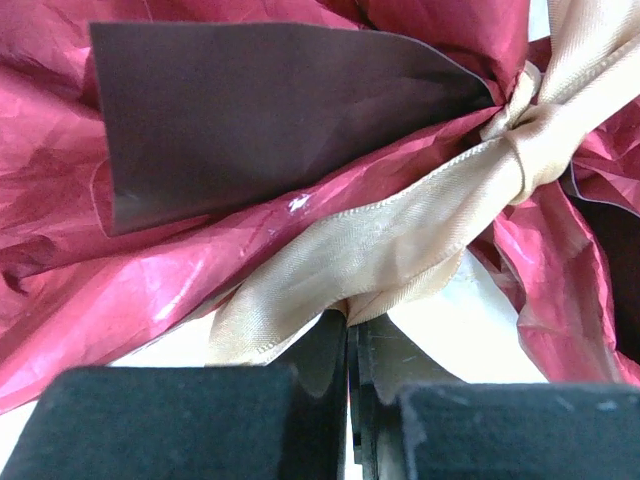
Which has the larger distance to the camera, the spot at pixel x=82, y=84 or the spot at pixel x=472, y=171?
The spot at pixel x=82, y=84.
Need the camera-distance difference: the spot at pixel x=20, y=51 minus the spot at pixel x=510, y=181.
0.044 metres.
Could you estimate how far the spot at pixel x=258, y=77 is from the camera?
0.089 metres.
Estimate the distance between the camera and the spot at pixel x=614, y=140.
0.140 metres.
